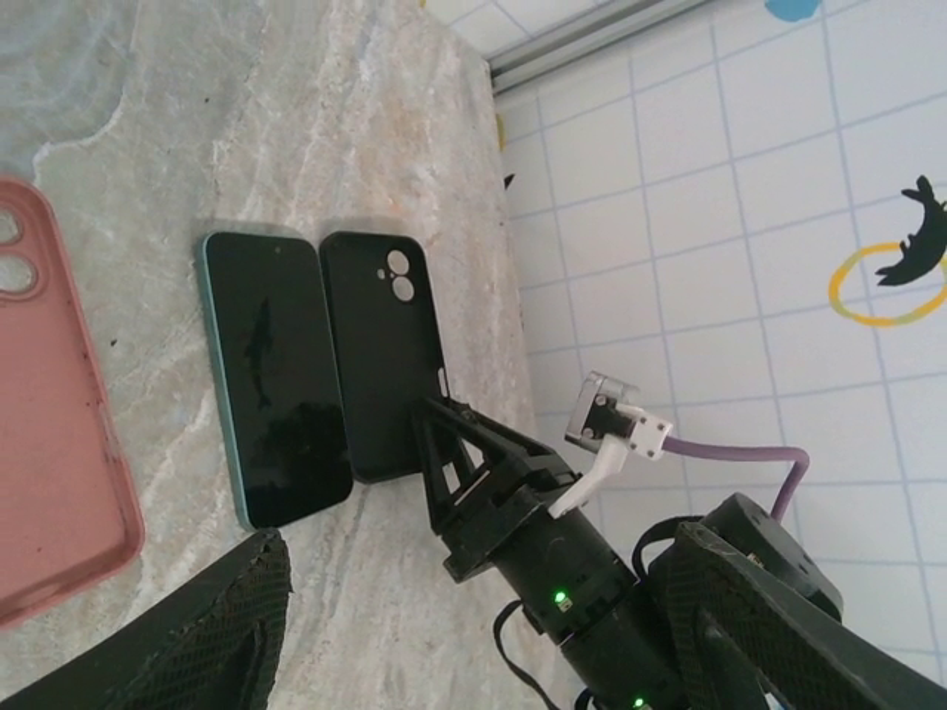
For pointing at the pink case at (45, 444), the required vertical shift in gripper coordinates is down.
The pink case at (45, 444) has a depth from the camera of 20.9 cm.
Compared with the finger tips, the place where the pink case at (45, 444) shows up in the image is higher.
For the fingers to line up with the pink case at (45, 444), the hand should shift 15.8 cm to the left.
